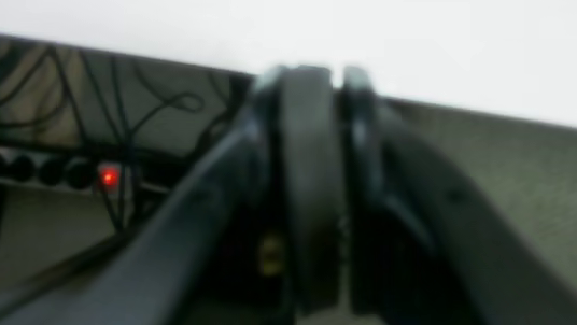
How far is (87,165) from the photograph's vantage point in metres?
0.877

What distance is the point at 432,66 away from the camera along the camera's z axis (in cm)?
14.0

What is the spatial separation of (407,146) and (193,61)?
74 mm

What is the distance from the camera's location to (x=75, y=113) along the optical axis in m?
0.924

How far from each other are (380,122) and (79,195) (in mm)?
910

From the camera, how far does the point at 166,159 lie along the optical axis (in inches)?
34.54

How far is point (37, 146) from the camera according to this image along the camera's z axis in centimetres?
90.2

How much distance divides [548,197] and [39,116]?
0.782 metres

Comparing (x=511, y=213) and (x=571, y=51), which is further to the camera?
(x=511, y=213)

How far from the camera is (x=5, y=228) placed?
95.8 cm

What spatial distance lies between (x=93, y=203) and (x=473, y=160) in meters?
0.583

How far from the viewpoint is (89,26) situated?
14.8 centimetres

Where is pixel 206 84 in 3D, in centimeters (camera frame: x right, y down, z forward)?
(-12.1, -11.7, 89.4)

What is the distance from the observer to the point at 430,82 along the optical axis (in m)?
0.140

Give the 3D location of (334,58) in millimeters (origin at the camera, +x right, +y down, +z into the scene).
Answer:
(11, -25, 142)

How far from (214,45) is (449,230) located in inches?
3.50

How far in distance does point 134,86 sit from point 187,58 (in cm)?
79.6

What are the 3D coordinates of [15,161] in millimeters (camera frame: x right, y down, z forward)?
(-393, -1, 888)

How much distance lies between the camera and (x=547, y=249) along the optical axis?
86.3cm
